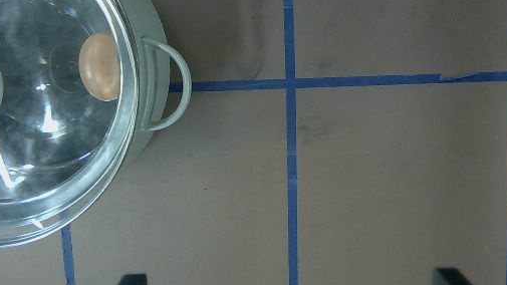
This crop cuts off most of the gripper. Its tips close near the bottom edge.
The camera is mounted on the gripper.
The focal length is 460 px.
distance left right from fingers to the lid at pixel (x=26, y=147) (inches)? 8.5 in left
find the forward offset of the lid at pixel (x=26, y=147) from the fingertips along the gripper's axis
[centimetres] about 26.2 cm
